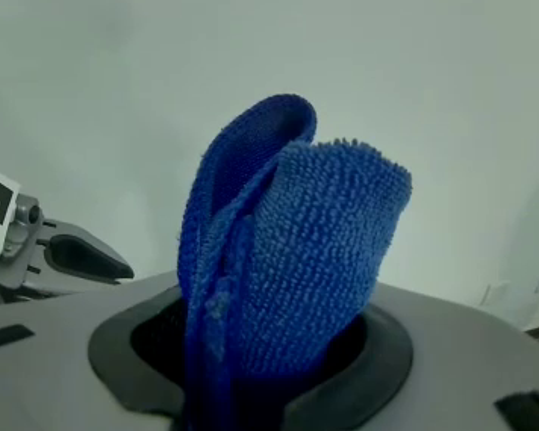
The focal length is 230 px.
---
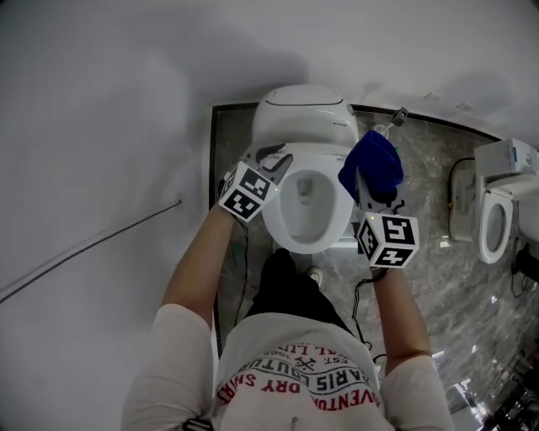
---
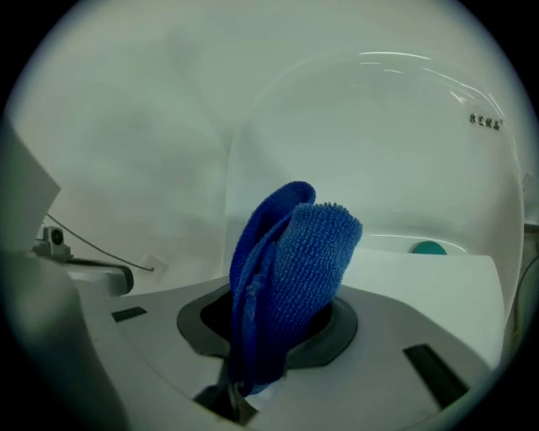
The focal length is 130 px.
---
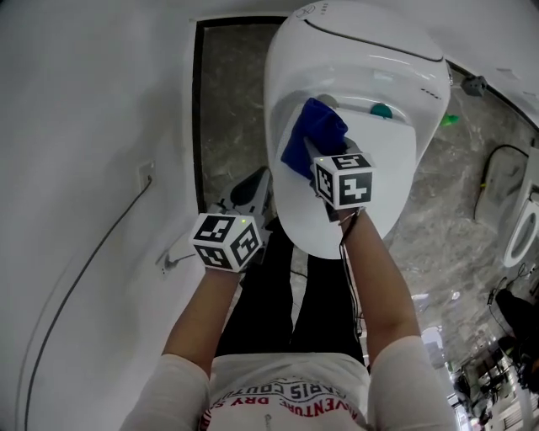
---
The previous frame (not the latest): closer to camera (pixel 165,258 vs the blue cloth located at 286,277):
the blue cloth located at 286,277
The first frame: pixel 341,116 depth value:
50.1 cm
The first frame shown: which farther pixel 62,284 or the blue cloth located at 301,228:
pixel 62,284
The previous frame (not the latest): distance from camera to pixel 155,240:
34.4 cm
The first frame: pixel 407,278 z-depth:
67.0 cm
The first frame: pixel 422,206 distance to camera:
55.9 cm
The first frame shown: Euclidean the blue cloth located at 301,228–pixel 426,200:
64.2 cm
